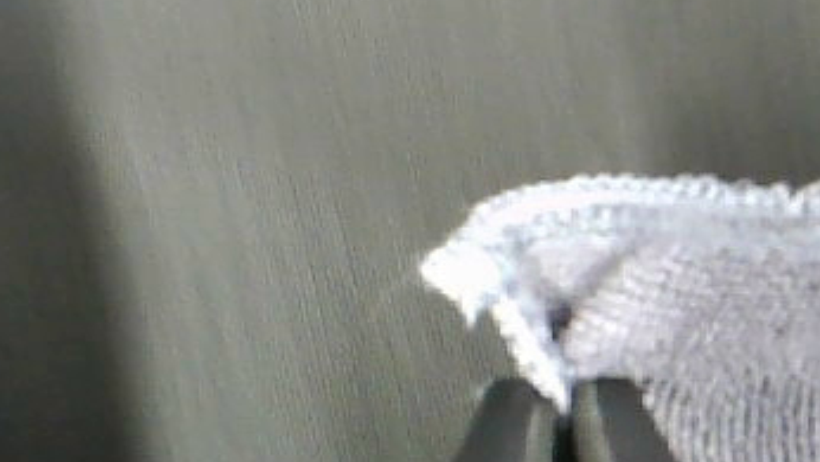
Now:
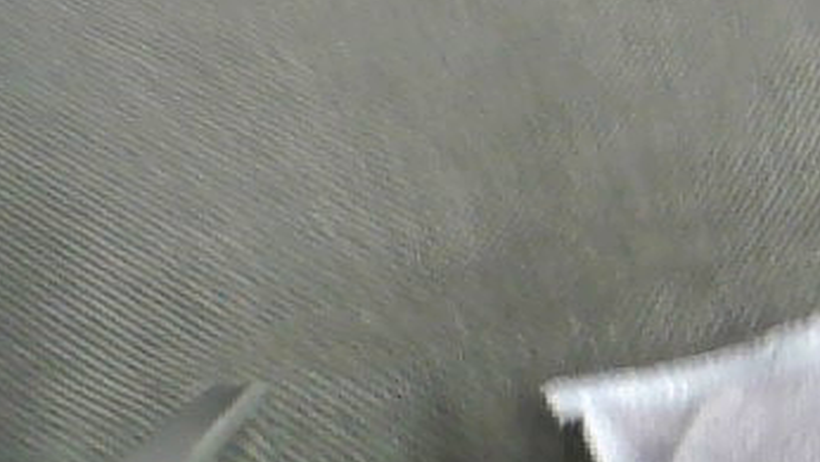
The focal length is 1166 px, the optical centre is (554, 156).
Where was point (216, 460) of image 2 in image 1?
on the gripper
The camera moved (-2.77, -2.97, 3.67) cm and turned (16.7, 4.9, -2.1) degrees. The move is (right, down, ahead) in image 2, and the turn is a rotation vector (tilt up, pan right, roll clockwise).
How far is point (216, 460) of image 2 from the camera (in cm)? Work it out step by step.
Match in image 1: it moves with the camera, so can't triangulate
Depth ~ 10.0 cm
